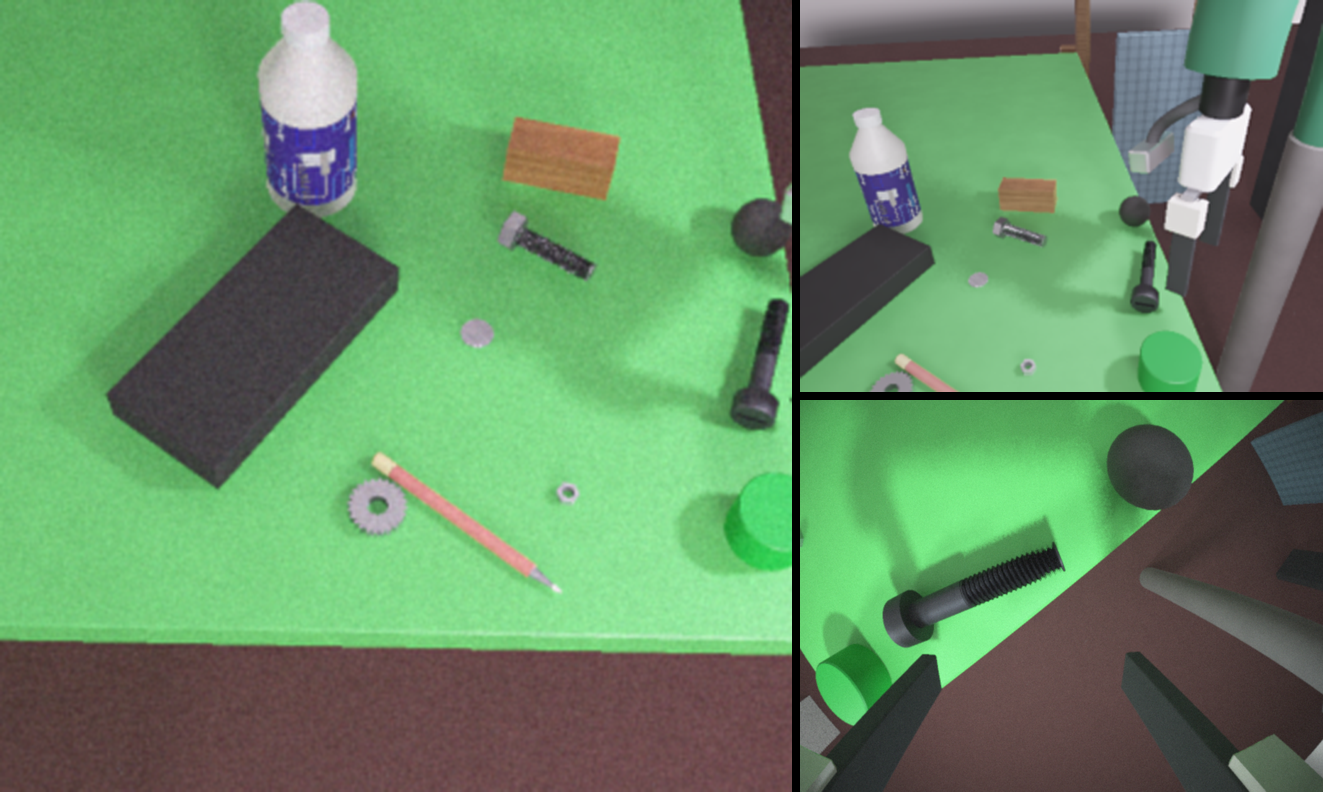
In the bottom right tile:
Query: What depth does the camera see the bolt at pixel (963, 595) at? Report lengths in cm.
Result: Along the camera's viewing axis, the bolt at pixel (963, 595) is 10.9 cm out.
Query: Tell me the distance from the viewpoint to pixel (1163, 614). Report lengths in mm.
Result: Pixel (1163, 614) has a depth from the camera of 1017 mm.
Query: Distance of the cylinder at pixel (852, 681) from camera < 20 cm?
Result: Yes.
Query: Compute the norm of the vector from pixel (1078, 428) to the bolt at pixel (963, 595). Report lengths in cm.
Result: As the crow flies, pixel (1078, 428) to the bolt at pixel (963, 595) is 11.0 cm.
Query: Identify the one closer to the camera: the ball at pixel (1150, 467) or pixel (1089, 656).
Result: Measured from the camera, the closer of the ball at pixel (1150, 467) and pixel (1089, 656) is the ball at pixel (1150, 467).
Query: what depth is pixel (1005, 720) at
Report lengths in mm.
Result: In camera coordinates, pixel (1005, 720) has a depth of 1100 mm.
